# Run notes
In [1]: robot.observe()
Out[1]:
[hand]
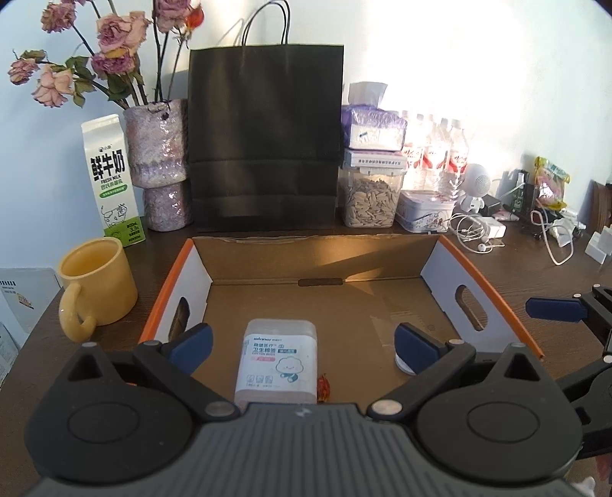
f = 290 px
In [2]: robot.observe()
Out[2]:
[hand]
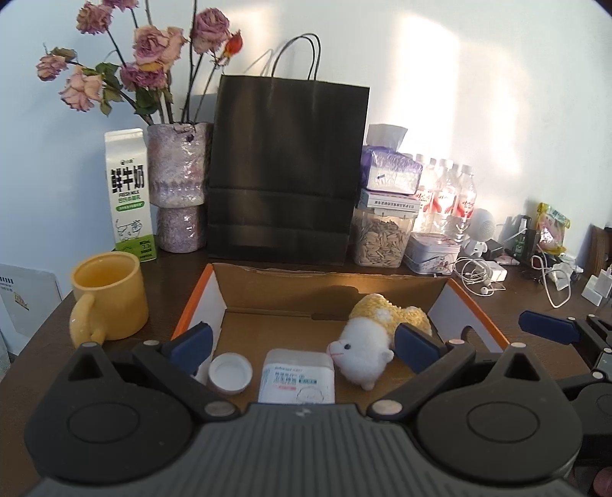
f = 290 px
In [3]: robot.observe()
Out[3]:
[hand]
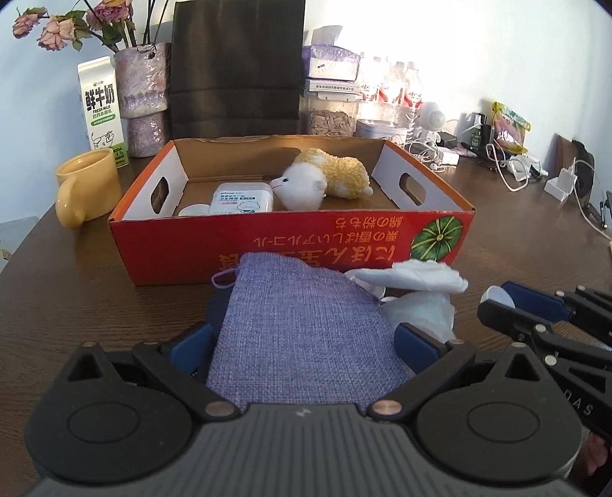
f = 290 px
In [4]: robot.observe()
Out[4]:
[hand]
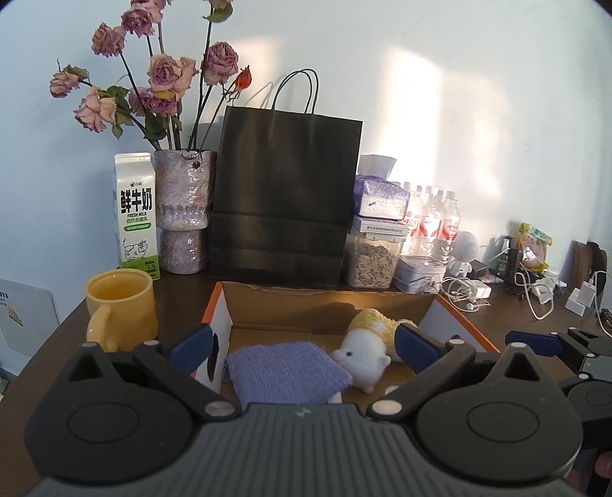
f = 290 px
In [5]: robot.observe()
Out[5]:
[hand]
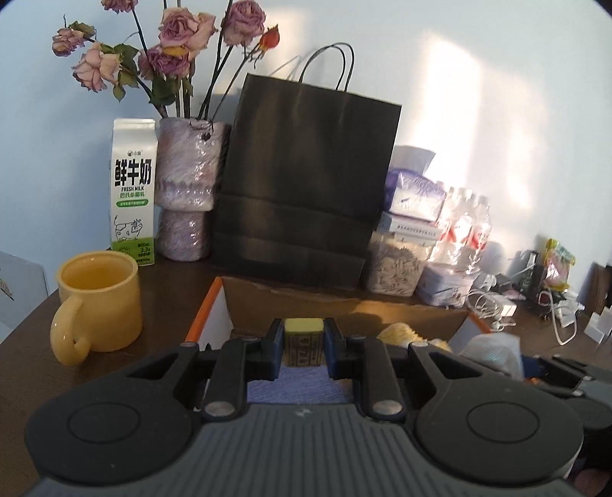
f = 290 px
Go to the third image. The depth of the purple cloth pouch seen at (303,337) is 0.14 metres.
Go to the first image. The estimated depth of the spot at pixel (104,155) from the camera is 0.36 metres.
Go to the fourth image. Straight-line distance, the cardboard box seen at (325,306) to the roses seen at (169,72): 0.41 metres.
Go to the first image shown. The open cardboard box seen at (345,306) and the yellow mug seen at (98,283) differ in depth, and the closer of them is the yellow mug.
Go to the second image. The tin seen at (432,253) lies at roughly 0.52 metres from the camera.
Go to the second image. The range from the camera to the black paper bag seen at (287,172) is 0.47 metres.
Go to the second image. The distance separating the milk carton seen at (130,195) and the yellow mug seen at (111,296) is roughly 0.22 metres.
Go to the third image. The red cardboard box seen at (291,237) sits 0.22 metres from the camera.
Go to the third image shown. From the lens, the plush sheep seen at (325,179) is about 0.34 metres away.
